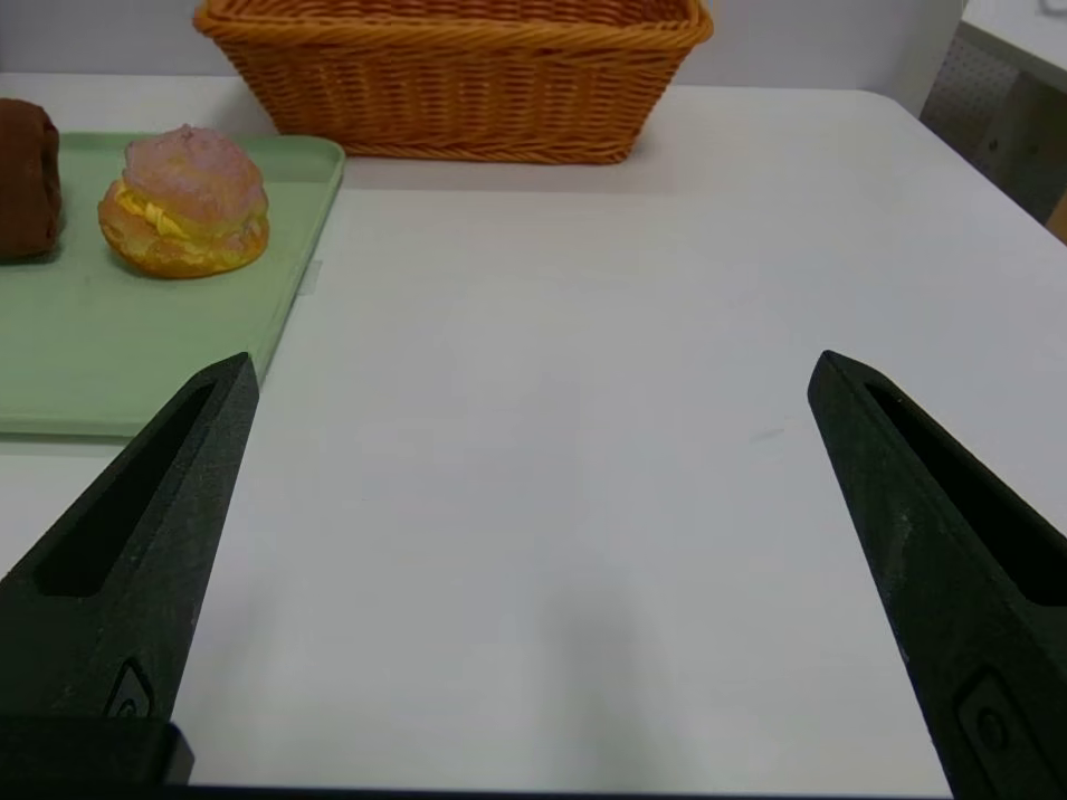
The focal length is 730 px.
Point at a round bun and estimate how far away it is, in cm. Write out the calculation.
Position in the image: (187, 202)
Endpoints: (101, 224), (261, 184)
Span in pixels = sqrt((261 - 101)^2 + (224 - 184)^2) = 165 px
True span: about 7.5 cm
Depth = focal length * true span / span in pixels = 730 * 7.5 / 165 = 33.2 cm
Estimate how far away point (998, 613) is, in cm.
7.2
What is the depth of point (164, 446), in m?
0.094
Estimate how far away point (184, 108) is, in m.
0.521
